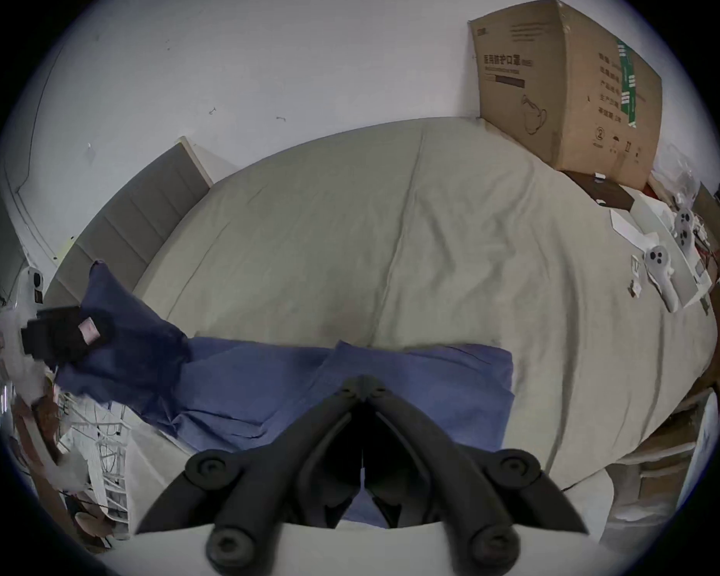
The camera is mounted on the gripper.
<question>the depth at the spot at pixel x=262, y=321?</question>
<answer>approximately 29.0 cm</answer>
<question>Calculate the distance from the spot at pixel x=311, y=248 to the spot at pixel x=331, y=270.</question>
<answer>approximately 7.2 cm</answer>
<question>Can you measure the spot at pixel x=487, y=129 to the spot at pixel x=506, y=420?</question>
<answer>approximately 89.4 cm</answer>
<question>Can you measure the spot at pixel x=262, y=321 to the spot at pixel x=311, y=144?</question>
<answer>approximately 86.8 cm</answer>
